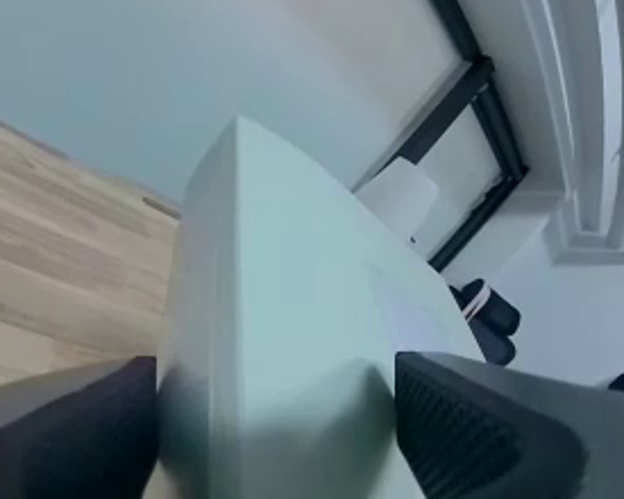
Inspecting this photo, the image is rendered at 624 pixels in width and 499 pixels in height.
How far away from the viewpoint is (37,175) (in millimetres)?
372

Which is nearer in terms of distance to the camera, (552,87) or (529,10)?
(529,10)

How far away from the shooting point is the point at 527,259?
2.309 m

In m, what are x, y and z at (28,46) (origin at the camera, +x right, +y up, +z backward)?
(-0.669, 0.462, -0.561)

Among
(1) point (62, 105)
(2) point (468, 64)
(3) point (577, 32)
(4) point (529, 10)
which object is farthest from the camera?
(2) point (468, 64)

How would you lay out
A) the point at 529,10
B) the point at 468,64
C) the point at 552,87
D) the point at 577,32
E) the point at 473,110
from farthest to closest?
the point at 473,110
the point at 468,64
the point at 552,87
the point at 577,32
the point at 529,10

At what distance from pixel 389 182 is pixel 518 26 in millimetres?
809

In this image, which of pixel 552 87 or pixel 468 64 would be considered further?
pixel 468 64

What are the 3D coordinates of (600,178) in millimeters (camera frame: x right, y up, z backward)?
(1596, 337, -1583)

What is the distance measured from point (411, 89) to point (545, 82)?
19.35 inches

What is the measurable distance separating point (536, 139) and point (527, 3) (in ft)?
2.543

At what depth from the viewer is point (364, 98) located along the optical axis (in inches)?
42.99

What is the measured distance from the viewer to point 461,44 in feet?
3.616

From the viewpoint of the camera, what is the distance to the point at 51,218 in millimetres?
345

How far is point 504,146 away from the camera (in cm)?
152.8

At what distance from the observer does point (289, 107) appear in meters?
0.987

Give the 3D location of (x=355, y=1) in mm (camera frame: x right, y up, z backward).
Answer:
(144, 736, -861)

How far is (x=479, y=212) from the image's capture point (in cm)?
183.4

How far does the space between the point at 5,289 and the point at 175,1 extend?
2.546 ft

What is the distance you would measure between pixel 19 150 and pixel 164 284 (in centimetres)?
28.4

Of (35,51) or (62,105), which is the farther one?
(62,105)

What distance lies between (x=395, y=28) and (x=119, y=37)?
0.851 meters

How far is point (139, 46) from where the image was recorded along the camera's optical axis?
0.691 m
